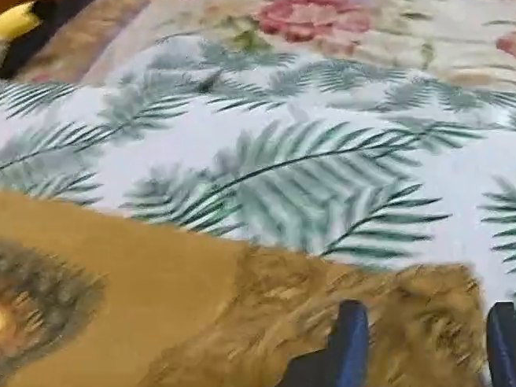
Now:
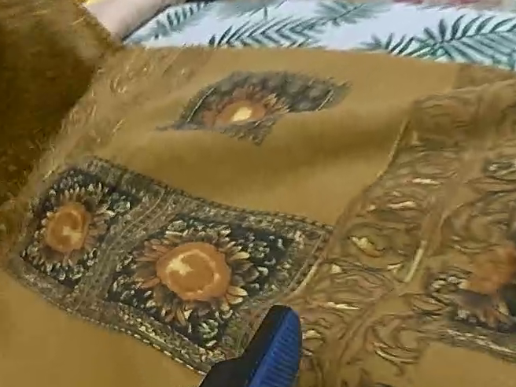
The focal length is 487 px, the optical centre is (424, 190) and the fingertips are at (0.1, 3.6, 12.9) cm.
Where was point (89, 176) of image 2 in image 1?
out of view
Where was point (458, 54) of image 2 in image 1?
[254, 209]
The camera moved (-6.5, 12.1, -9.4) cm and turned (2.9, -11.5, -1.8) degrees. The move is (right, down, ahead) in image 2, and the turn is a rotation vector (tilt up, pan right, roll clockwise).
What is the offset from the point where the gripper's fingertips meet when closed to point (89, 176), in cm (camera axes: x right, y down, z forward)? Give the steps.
In image 1: out of view, so can't triangulate
Estimated depth ≈ 23.2 cm
Right of the camera ≈ -19.4 cm
Down from the camera ≈ -0.8 cm
From the fingertips = (right, down, depth) - fingertips = (-19.4, -0.8, 23.2) - (0.1, 3.6, 12.9) = (-19.5, -4.4, 10.3) cm
If I closed now, would that point be between the fingertips? no
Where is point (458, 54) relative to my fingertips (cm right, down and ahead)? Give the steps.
In image 1: (254, 209)
Lens distortion: small
Corrected for the turn = (254, 209) rotated by (-2.9, 11.5, 1.8) degrees = (357, 229)
Shift in y = 229 - 54 = 175 px
Pixels from centre = 229 - 190 = 39 px
Depth = (focal length · move down - pixels from centre · move ahead) / shift = (487 · 12.1 - 39 · (-9.4)) / 175 = (5892.7 - (-366.6)) / 175 = 6259.3 / 175 = 35.8 cm
Right of the camera ≈ 2.5 cm
Down from the camera ≈ -10.3 cm
From the fingertips = (right, down, depth) - fingertips = (2.5, -10.3, 35.8) - (0.1, 3.6, 12.9) = (2.4, -13.9, 22.9) cm
If I closed now, would that point be between the fingertips? no
